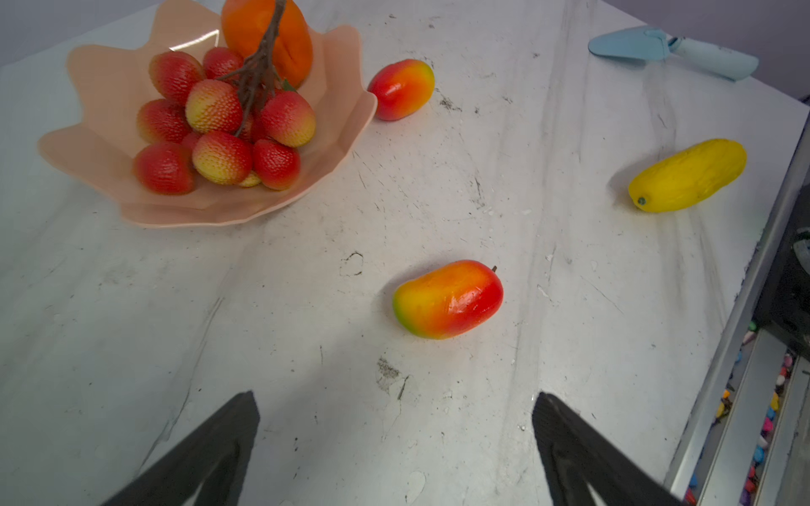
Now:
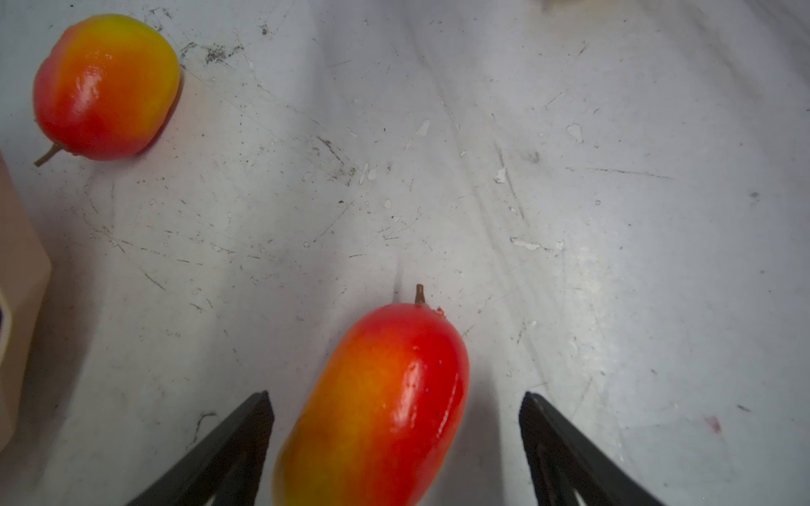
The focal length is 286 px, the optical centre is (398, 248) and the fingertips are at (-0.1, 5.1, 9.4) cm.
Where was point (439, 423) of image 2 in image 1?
[477, 314]
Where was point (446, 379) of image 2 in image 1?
[488, 303]
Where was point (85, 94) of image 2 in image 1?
[395, 89]
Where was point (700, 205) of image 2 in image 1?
[627, 332]
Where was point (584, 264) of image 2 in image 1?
[563, 317]
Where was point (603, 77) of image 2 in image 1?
[621, 252]
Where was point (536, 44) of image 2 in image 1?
[600, 216]
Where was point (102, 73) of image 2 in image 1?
[407, 85]
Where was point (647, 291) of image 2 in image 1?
[583, 347]
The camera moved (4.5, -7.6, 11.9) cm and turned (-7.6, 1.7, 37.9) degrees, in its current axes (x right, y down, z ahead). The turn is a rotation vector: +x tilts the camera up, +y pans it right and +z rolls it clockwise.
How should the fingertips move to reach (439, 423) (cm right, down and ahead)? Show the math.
In image 1: (477, 314)
Lens distortion: small
Without the rotation = (477, 314) rotated by (7.6, -1.7, -37.9) degrees = (479, 219)
Disparity in y = 219 - 423 = -204 px
Pixels from centre = 219 - 248 = -29 px
Depth = (focal length * move down - pixels from centre * move ahead) / disparity = (286 * (-7.6) - (-29) * 11.9) / (-204) = (-2173.6 - (-345.1)) / (-204) = -1828.5 / (-204) = 9.0 cm
Right of the camera ~ 1.3 cm
Down from the camera ~ 5.1 cm
Offset = (right, down, depth) - fingertips = (1.3, 5.1, 9.0) - (-0.1, 5.1, 9.4) = (1.4, 0.0, -0.4) cm
Between the fingers? yes
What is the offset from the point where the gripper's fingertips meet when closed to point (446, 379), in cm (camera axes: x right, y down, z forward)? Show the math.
In image 1: (488, 303)
Lens distortion: small
Without the rotation = (488, 303) rotated by (7.6, -1.7, -37.9) degrees = (482, 204)
Disparity in y = 204 - 379 = -175 px
Pixels from centre = 204 - 248 = -44 px
Depth = (focal length * move down - pixels from centre * move ahead) / disparity = (286 * (-7.6) - (-44) * 11.9) / (-175) = (-2173.6 - (-523.6)) / (-175) = -1650 / (-175) = 9.4 cm
Right of the camera ~ 1.6 cm
Down from the camera ~ 4.0 cm
Offset = (right, down, depth) - fingertips = (1.6, 4.0, 9.4) - (-0.1, 5.1, 9.4) = (1.7, -1.1, 0.0) cm
Between the fingers? yes
